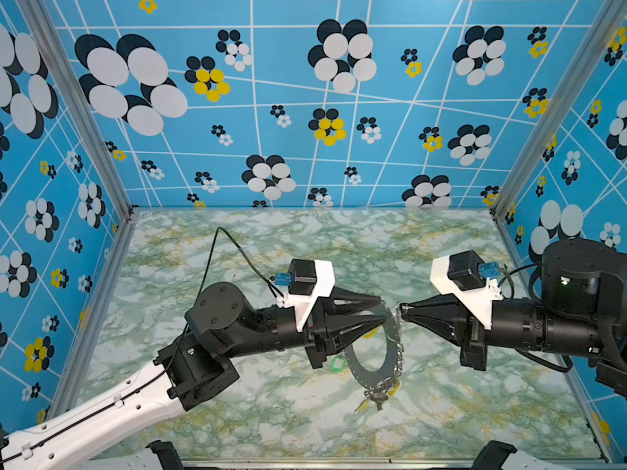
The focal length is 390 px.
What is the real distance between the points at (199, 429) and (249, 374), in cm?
15.1
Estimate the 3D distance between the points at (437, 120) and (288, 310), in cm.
79.7
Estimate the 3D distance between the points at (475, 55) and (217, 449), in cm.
103.2
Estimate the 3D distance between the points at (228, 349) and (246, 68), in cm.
69.9
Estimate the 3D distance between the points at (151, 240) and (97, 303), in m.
0.23
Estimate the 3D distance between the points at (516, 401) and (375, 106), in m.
0.76
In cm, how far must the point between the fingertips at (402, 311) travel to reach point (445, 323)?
6.4
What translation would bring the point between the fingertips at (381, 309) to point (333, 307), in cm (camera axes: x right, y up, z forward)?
-5.6, -0.3, 3.2
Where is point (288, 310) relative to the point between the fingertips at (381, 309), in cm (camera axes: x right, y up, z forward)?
-11.7, 0.3, -2.4
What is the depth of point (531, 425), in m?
0.82
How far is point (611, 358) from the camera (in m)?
0.36
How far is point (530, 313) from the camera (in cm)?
41.7
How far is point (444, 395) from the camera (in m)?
0.87
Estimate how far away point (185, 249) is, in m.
1.14
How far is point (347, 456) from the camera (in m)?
0.79
